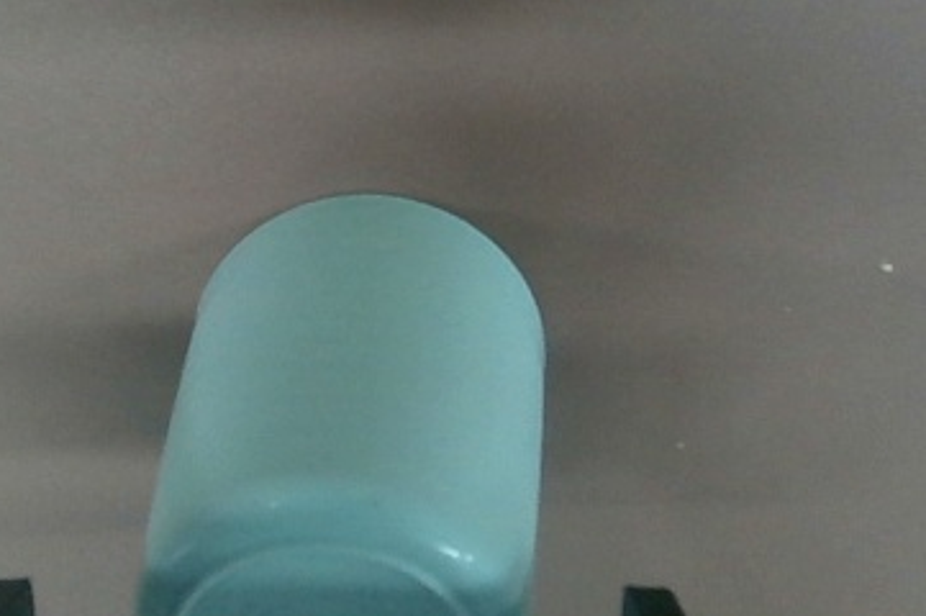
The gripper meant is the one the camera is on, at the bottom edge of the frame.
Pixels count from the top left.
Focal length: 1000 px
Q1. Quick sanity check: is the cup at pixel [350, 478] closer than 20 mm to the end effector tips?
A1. No.

